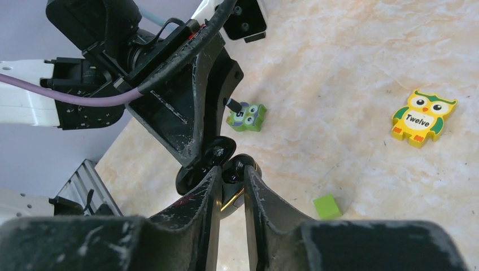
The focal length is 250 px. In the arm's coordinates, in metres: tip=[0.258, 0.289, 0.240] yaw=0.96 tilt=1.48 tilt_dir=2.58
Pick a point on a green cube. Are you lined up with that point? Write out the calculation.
Green cube: at (326, 207)
Going straight down, the gripper lands at: (319, 239)
Offset right in the picture ~ 0.021 m
Offset up in the picture ~ 0.032 m
Picture right, in the arm's axes = (cos(yaw), sin(yaw)) = (cos(0.96), sin(0.96)) = (0.574, 0.819)
Picture up, in the arm's axes = (-sin(yaw), cos(yaw)) = (-0.819, 0.574)
Move = offset right * picture right + offset up * picture up = 0.021 * (0.574, 0.819) + 0.032 * (-0.819, 0.574) = (-0.014, 0.036) m
New position = tip + move = (0.258, 0.289) + (-0.014, 0.036) = (0.244, 0.325) m
Distance to move = sqrt((-0.014)**2 + 0.036**2) = 0.039 m
Lined up (within 0.02 m)? 0.039 >= 0.02, so no
